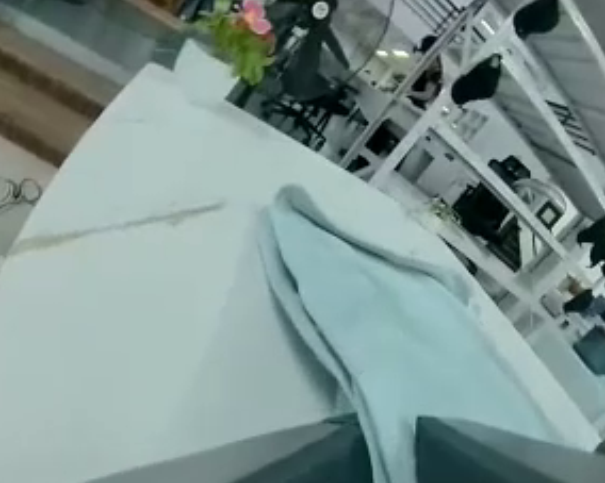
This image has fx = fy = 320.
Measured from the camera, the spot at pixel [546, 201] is 159.1 centimetres away.
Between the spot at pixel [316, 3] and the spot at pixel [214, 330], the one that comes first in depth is the spot at pixel [214, 330].
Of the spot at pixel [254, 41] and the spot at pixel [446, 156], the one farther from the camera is the spot at pixel [446, 156].
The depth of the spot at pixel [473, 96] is 113.6 centimetres.
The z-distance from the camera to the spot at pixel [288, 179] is 42.4 centimetres.
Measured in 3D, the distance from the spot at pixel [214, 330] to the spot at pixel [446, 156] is 610.3 centimetres.
